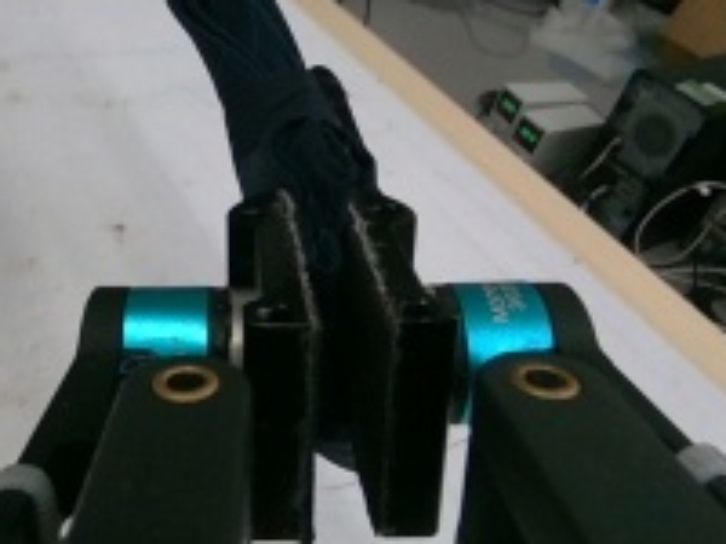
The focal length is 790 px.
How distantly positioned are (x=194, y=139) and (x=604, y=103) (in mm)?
2090

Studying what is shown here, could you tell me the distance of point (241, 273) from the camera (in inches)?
3.99

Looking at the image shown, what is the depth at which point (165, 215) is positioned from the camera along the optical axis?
0.398 metres

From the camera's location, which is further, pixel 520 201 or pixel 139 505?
pixel 520 201

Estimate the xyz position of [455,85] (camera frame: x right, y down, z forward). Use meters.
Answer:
(0.244, -0.508, 2.179)

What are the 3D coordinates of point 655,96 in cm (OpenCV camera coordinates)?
(54.3, -33.6, 157.9)

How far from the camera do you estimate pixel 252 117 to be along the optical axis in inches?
4.83

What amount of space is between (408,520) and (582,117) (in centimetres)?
186.6

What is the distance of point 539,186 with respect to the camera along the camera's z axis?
0.568 m

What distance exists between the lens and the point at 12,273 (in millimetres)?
336

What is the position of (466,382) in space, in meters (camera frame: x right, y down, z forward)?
(0.010, 0.011, 0.085)

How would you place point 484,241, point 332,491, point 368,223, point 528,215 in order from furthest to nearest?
point 528,215, point 484,241, point 332,491, point 368,223

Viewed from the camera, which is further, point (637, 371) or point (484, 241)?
point (484, 241)

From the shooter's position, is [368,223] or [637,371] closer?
[368,223]

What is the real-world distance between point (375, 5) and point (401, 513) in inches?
98.28

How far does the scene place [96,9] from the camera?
542 mm

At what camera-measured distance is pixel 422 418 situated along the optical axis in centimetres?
8.3

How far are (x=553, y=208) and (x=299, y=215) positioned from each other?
46.4 centimetres

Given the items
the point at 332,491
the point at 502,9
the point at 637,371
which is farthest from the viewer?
the point at 502,9

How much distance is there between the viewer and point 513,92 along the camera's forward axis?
6.065ft

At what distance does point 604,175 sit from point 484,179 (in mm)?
1251

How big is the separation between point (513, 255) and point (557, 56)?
2.214 metres

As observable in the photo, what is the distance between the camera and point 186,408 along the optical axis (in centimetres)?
6.2
